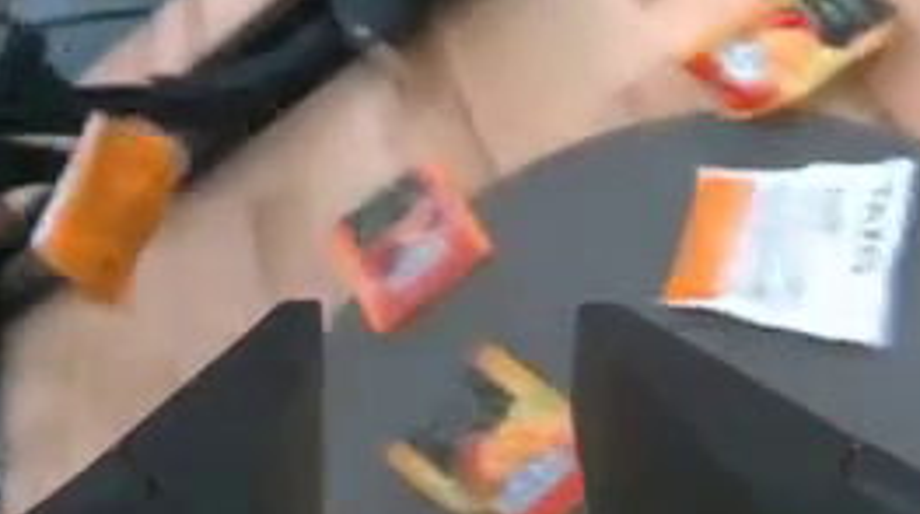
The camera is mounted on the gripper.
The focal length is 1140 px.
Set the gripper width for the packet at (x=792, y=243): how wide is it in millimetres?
Something like 75 millimetres.
